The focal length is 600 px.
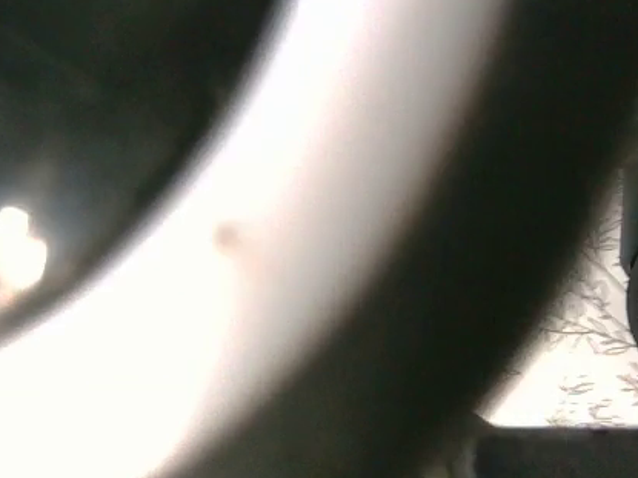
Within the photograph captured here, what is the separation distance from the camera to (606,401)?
0.690 feet

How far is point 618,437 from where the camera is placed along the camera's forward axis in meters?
0.033

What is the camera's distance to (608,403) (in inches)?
8.26

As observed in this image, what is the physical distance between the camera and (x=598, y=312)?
21.4 cm

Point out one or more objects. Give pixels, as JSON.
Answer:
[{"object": "blurred wheel", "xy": [305, 252]}]
